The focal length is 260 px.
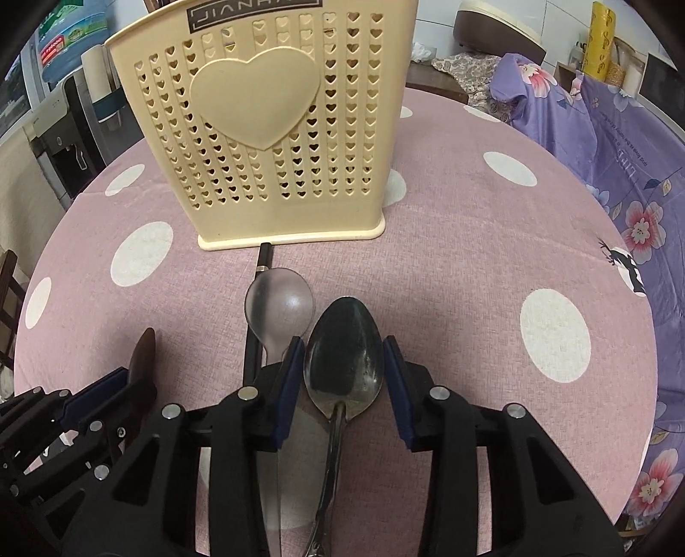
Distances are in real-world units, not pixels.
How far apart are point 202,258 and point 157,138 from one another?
9.0 centimetres

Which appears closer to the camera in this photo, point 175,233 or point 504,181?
point 175,233

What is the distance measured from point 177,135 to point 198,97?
0.98 inches

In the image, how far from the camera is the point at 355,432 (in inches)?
4.13

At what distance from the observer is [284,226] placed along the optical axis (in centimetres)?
16.0

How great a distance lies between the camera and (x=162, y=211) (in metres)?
0.20

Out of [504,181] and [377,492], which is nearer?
[377,492]

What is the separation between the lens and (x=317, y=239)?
16.7 centimetres

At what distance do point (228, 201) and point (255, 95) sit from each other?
6.7cm

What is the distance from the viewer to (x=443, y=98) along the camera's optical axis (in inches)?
14.79

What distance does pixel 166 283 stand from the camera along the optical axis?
0.15 metres

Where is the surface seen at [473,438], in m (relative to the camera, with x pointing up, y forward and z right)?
(-0.044, 0.055, 0.035)

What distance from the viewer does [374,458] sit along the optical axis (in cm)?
9.8

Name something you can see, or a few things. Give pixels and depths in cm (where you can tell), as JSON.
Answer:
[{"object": "dark metal spoon", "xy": [344, 355], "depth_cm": 11.0}, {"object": "purple flowered cloth", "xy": [600, 142]}, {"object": "clear plastic spoon", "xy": [281, 306]}, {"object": "black chopstick", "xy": [263, 256], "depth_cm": 15.7}]

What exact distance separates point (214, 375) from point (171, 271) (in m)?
0.09

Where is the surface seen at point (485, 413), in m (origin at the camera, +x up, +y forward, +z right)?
(-0.045, 0.070, 0.047)

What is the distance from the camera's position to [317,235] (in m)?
0.17
